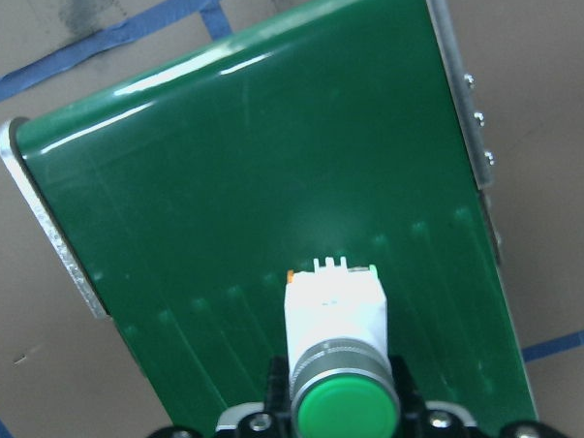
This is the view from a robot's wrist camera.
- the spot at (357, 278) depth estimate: 15.6 cm
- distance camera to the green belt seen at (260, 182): 16.2 cm
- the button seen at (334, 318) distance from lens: 13.8 cm
